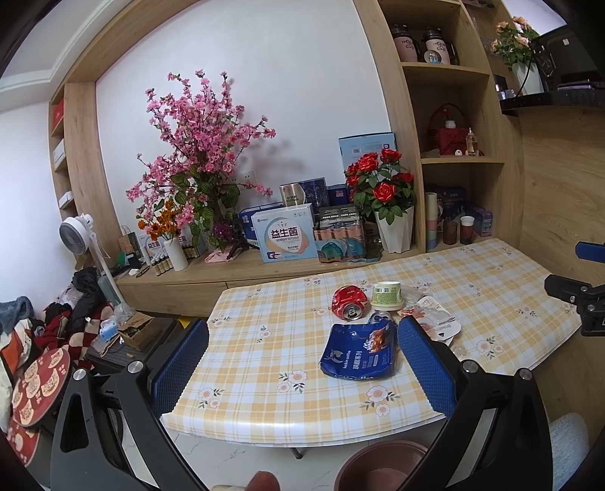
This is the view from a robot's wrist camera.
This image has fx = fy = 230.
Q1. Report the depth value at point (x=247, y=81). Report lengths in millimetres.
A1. 1013 mm

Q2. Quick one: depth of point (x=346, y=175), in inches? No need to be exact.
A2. 38 in

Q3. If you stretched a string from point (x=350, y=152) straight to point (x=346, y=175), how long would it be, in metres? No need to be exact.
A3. 0.16 m

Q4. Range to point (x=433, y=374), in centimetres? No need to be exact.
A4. 7 cm

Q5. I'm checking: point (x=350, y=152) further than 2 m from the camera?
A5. no

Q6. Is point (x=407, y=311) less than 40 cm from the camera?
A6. no

